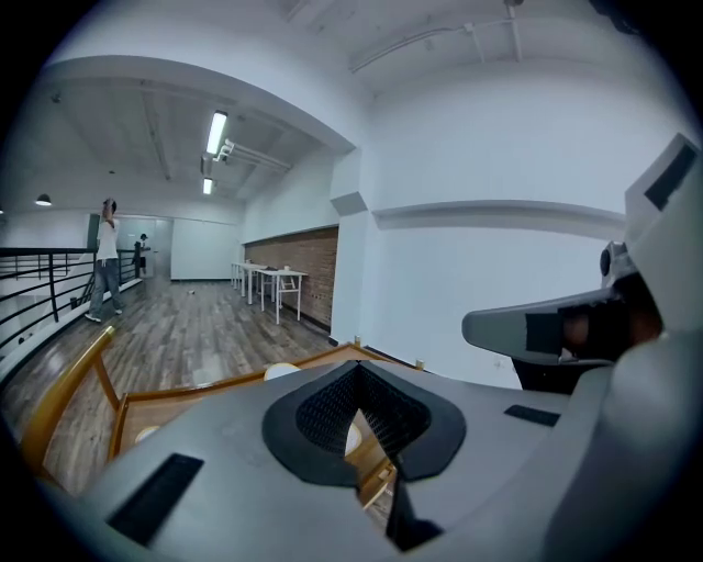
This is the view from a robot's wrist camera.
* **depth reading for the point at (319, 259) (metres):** 2.35
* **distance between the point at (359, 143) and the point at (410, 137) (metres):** 0.50
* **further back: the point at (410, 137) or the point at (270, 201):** point at (270, 201)
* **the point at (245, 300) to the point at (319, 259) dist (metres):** 2.21
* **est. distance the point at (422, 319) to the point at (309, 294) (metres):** 1.73
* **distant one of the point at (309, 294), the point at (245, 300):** point at (245, 300)
